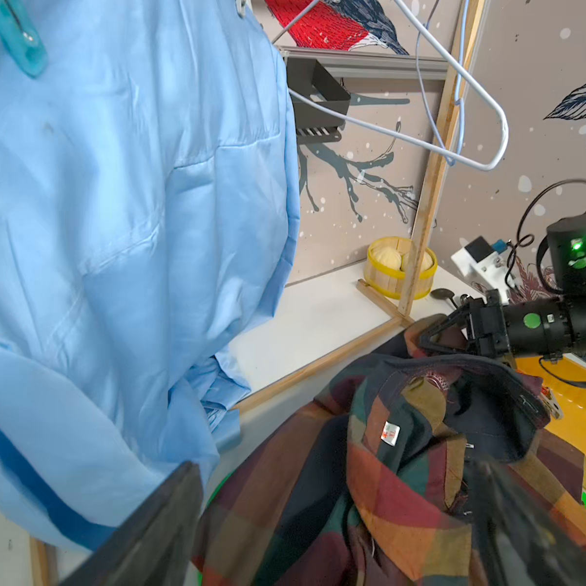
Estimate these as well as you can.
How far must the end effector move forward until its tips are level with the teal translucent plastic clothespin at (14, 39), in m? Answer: Around 0.087 metres
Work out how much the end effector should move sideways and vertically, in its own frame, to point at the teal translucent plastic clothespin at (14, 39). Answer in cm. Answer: Left by 11.9 centimetres / up by 11.0 centimetres
